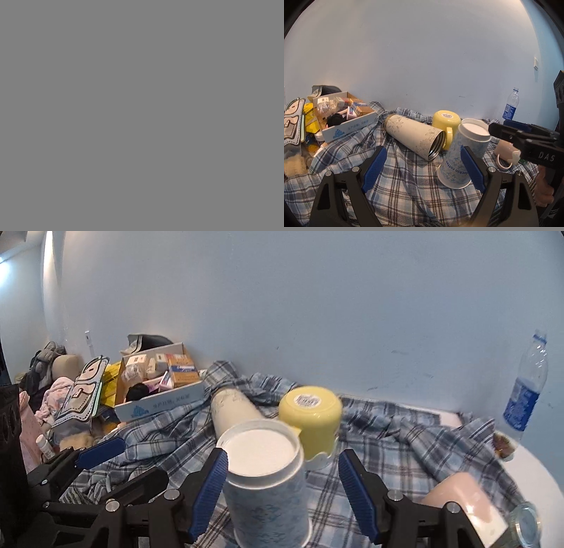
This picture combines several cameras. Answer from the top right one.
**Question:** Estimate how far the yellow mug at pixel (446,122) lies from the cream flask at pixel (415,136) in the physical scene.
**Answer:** roughly 94 millimetres

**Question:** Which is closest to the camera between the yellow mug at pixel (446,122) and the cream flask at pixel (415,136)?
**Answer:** the cream flask

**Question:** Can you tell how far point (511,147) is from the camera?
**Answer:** roughly 226 millimetres

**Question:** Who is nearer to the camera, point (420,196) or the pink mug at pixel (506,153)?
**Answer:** point (420,196)

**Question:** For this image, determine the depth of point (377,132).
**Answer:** roughly 309 millimetres

